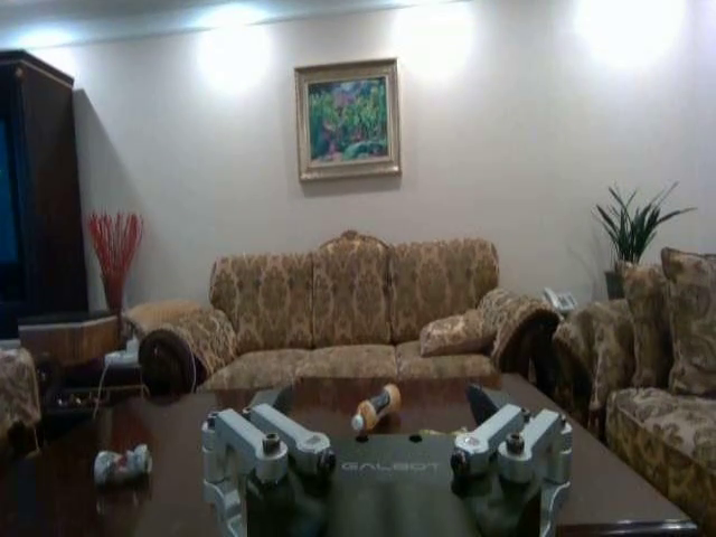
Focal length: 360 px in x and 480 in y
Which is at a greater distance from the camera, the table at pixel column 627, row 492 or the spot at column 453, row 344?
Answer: The spot at column 453, row 344 lies farther out.
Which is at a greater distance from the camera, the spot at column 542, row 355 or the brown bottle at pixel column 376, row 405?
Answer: The spot at column 542, row 355 lies farther out.
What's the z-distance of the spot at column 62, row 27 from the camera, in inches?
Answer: Somewhere near 113.1 inches.
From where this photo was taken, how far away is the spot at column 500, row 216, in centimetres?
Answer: Around 276.4 centimetres.
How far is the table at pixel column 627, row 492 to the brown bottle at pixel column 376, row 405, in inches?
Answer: Just about 24.2 inches.
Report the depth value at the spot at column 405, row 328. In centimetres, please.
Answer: It's 243.7 centimetres away.
